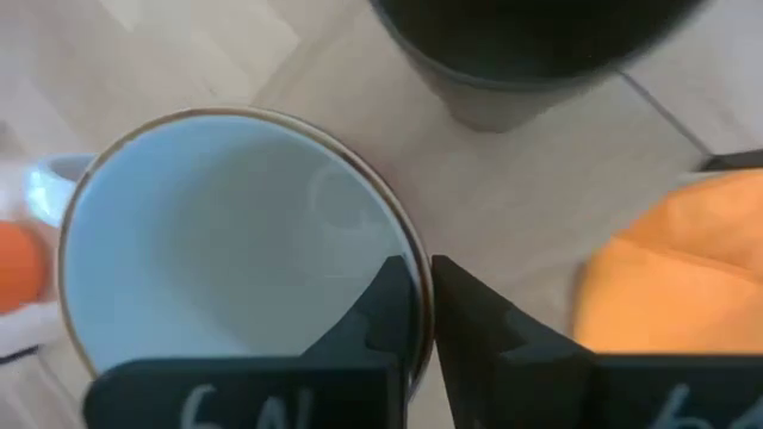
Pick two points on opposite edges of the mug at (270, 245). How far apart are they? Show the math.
Actual span ≈ 9.1 cm
Endpoints: (60, 237), (425, 252)
Span in pixels = √((425 - 60)² + (252 - 237)²) = 365 px
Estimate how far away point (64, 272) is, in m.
0.096
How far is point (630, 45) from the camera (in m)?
0.083
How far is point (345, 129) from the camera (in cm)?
23.1
